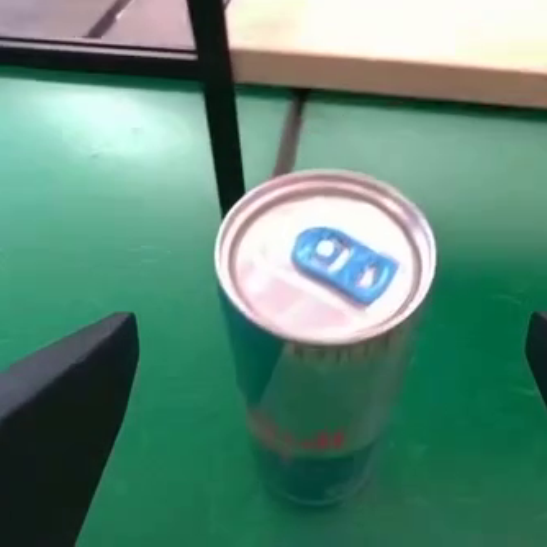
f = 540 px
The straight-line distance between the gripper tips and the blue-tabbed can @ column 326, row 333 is 6 millimeters.
